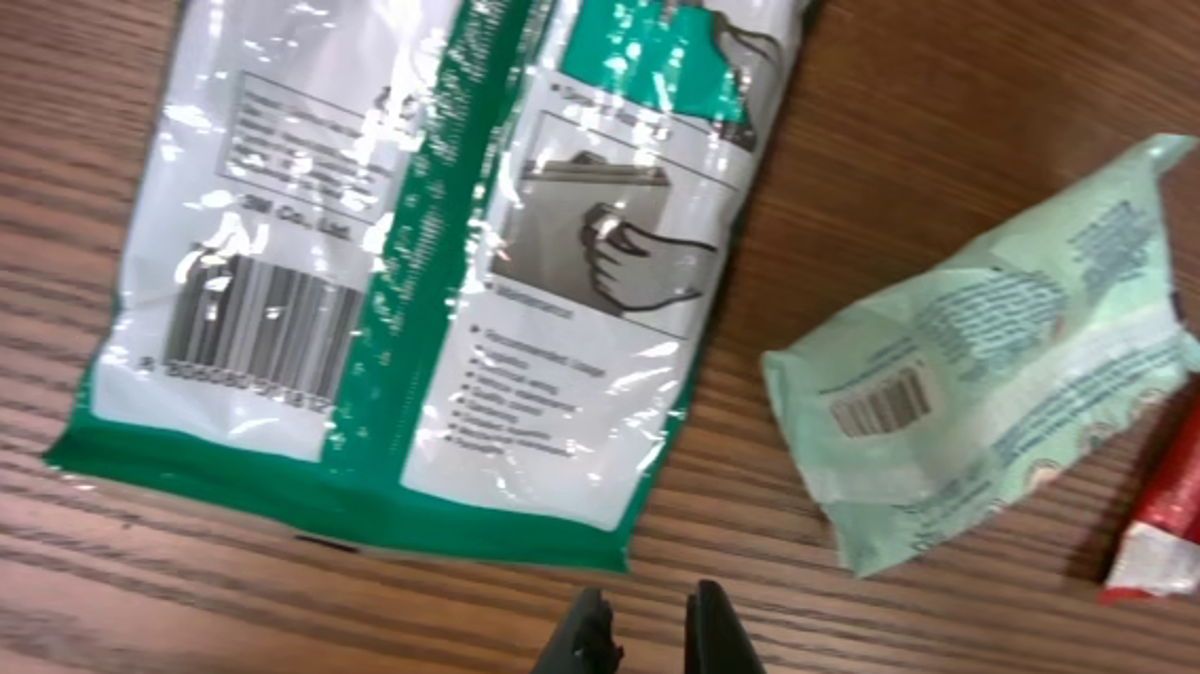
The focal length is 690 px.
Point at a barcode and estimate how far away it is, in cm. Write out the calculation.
Location: (263, 320)
Edge pixels: (245, 385), (280, 267)
Span in the image = √((280 − 245)² + (385 − 267)²) = 123 px
True span ≈ 2.9 cm
Distance from the camera = focal length × true span / span in the image = 690 × 2.9 / 123 = 16.3 cm
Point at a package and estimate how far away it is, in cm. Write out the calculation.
Location: (451, 172)
Edge pixels: (153, 149), (707, 317)
Span in the image = √((707 − 153)² + (317 − 149)²) = 579 px
True span ≈ 12.6 cm
Distance from the camera = focal length × true span / span in the image = 690 × 12.6 / 579 = 15.0 cm
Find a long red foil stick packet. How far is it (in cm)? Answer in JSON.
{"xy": [1196, 489], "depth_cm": 22.5}
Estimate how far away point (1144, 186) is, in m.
0.170
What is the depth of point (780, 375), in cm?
17.0
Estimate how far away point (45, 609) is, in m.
0.179
